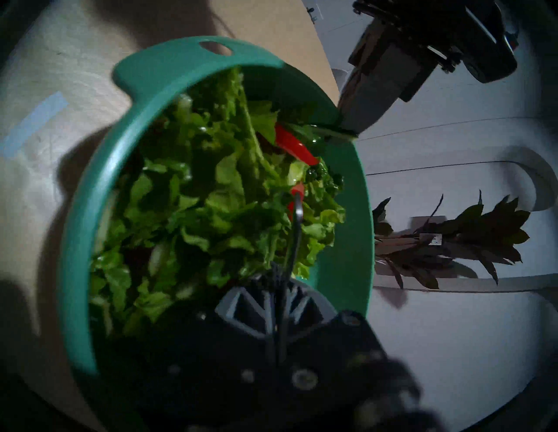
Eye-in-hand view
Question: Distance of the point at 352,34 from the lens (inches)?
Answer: 65

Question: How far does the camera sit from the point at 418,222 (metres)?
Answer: 1.45

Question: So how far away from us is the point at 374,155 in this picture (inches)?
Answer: 86

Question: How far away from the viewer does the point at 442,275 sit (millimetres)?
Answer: 1142

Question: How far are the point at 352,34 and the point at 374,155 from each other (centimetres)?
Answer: 119

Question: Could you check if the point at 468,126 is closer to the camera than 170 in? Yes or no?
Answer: yes

